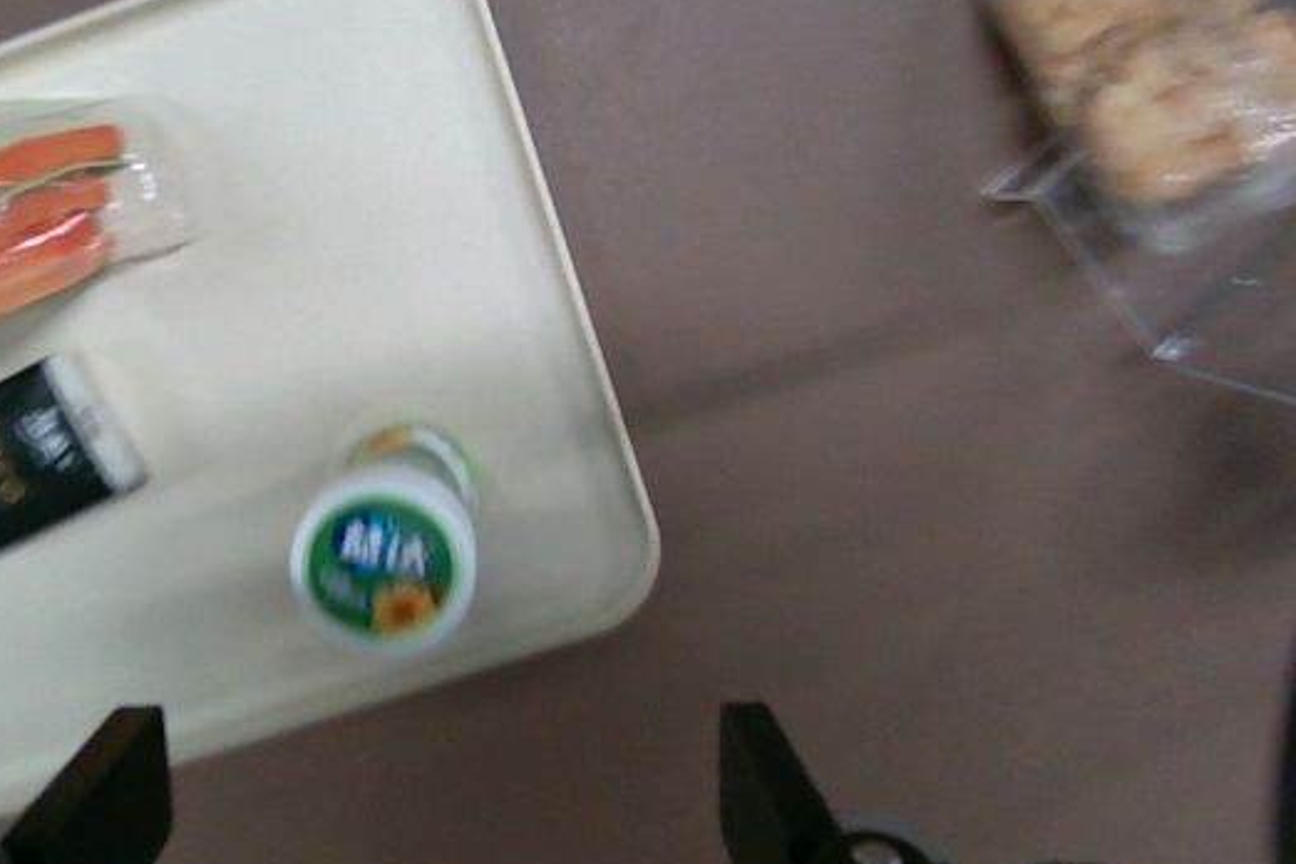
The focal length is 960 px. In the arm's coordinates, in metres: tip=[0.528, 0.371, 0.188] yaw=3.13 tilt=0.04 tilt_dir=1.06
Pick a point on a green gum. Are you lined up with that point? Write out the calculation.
Green gum: at (383, 562)
Going straight down, the gripper lands at: (498, 440)
Offset right in the image ≈ -0.028 m
Offset up in the image ≈ -0.012 m
Image right, in the arm's axes = (cos(yaw), sin(yaw)) = (cos(3.13), sin(3.13)) = (-1.000, 0.012)
Image up, in the arm's axes = (-sin(yaw), cos(yaw)) = (-0.012, -1.000)
Move = offset right * image right + offset up * image up = -0.028 * (-1.000, 0.012) + (-0.012) * (-0.012, -1.000) = (0.028, 0.012) m
Target = tip + move = (0.528, 0.371) + (0.028, 0.012) = (0.556, 0.383) m
Length of the move = sqrt(0.028^2 + 0.012^2) = 0.030 m
Lined up (within 0.02 m)? 0.030 >= 0.02, so no
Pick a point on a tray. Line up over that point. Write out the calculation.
Tray: at (527, 423)
Going straight down, the gripper lands at: (498, 440)
Offset right in the image ≈ 0.011 m
Offset up in the image ≈ 0.006 m
Image right, in the arm's axes = (cos(yaw), sin(yaw)) = (cos(3.13), sin(3.13)) = (-1.000, 0.012)
Image up, in the arm's axes = (-sin(yaw), cos(yaw)) = (-0.012, -1.000)
Move = offset right * image right + offset up * image up = 0.011 * (-1.000, 0.012) + 0.006 * (-0.012, -1.000) = (-0.011, -0.006) m
Target = tip + move = (0.528, 0.371) + (-0.011, -0.006) = (0.517, 0.365) m
Length of the move = sqrt((-0.011)^2 + (-0.006)^2) = 0.013 m
Lined up before moving (within 0.02 m)? 0.013 < 0.02, so yes
